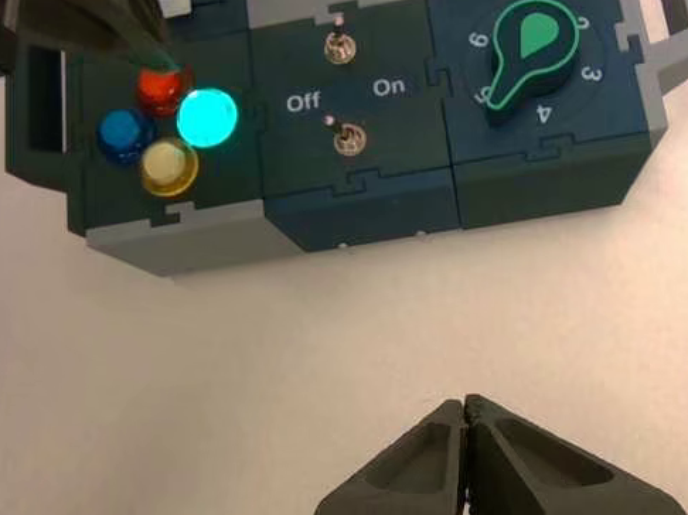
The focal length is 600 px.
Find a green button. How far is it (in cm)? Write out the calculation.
Position in the image: (537, 33)
Endpoints: (494, 57), (573, 66)
Size in the image = √((573 − 494)² + (66 − 57)²) = 80 px
Actual size ≈ 3.8 cm
Depth = focal length × actual size / size in the image = 600 × 3.8 / 80 = 28.5 cm
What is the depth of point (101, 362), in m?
0.40
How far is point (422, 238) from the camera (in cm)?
39.1
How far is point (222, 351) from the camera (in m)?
0.39
